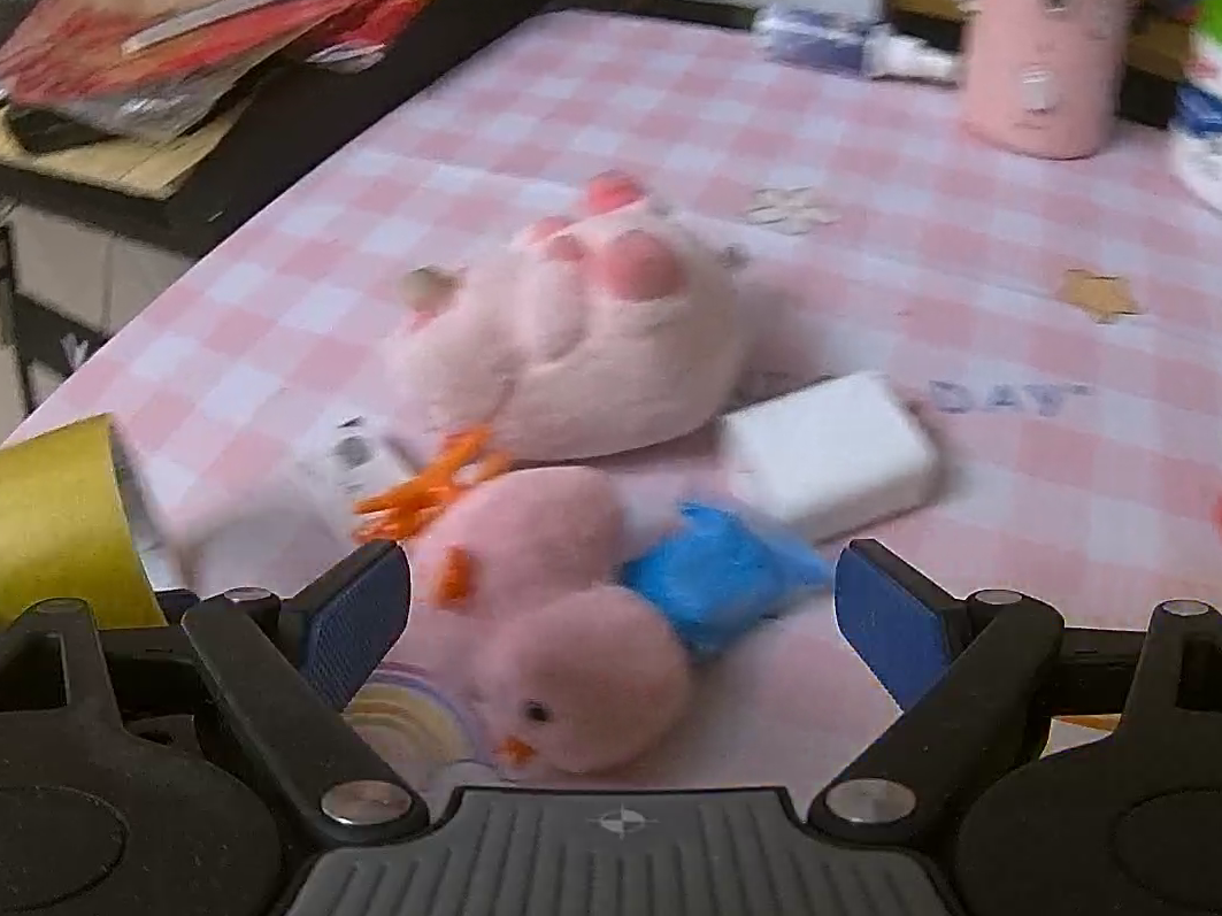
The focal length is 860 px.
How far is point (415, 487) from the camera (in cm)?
22.0
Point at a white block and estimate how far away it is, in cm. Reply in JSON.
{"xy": [829, 459], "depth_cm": 23.9}
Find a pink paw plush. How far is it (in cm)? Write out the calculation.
Location: (599, 335)
Edges: (427, 415), (723, 263)
Size in pixels = √((723 - 427)² + (415 - 263)²) = 333 px
True size ≈ 9.7 cm
Depth = focal length × true size / size in pixels = 860 × 9.7 / 333 = 25.1 cm
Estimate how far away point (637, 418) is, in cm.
24.7
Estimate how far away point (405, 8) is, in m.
0.465
